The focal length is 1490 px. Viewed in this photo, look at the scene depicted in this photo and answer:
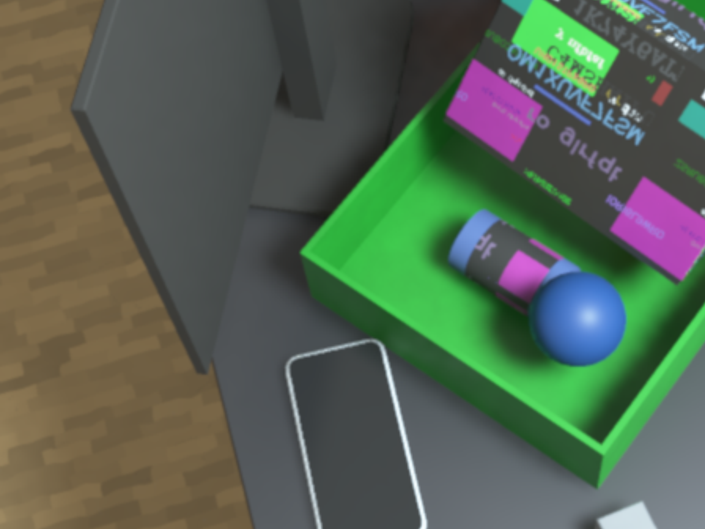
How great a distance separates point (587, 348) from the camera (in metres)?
1.018

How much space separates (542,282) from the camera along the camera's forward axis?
1079mm

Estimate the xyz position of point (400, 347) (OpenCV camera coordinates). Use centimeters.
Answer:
(3.5, 6.1, 110.1)

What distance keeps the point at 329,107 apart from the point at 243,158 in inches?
6.46

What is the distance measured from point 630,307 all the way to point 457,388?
5.74 inches

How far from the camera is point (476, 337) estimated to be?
111.8 cm

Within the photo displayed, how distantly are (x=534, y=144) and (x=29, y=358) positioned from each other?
1005mm

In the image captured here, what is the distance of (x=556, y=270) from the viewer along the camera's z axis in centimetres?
108.2

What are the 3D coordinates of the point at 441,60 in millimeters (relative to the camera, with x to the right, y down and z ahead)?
(73, -168, 1234)

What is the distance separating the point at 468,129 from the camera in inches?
42.36

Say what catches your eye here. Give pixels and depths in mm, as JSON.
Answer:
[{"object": "box", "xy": [623, 104], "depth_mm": 998}, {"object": "ball", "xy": [578, 318], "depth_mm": 1012}]

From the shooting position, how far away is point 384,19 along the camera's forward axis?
4.085ft

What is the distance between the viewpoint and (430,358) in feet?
3.527

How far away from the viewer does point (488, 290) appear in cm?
111.1

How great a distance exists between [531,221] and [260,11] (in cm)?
26.8
